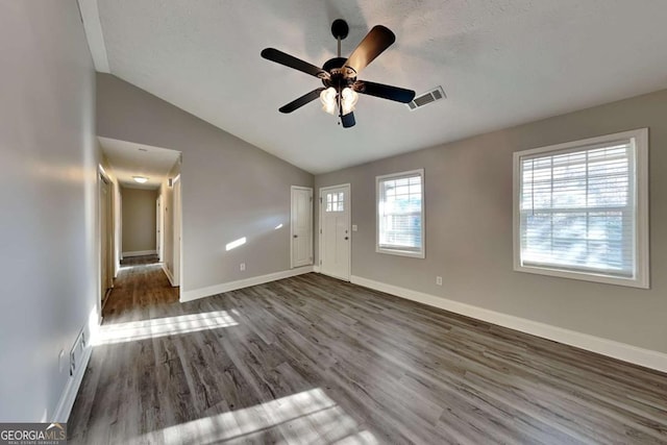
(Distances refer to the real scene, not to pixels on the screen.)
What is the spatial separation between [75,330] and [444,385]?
3026 mm

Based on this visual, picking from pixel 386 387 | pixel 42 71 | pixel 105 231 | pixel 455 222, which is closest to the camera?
pixel 42 71

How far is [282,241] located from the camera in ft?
16.4

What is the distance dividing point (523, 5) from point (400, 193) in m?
2.58

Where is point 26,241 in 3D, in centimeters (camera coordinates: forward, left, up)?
(113, 149, -9)

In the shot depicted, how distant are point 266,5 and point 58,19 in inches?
56.0

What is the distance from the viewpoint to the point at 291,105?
211 centimetres

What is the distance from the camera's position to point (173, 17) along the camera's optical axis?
2080 millimetres

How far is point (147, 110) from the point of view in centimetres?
333

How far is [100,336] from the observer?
262 cm

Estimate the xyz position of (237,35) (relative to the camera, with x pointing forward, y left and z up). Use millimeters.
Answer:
(2168, 901, 1743)

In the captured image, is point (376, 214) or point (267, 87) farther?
point (376, 214)

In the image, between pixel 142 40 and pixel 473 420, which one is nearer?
pixel 473 420

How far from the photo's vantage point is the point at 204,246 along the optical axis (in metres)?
3.89

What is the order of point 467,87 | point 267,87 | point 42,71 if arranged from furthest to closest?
point 267,87, point 467,87, point 42,71

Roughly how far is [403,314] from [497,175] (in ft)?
7.05

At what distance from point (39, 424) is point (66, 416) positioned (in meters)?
0.53

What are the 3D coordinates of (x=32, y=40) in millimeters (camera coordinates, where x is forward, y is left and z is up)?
(1194, 1548, 939)

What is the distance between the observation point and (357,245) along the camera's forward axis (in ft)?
15.1

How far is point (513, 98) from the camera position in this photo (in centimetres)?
235

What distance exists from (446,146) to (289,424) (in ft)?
11.7

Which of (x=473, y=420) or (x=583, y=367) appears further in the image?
(x=583, y=367)

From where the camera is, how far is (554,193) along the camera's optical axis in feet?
8.35
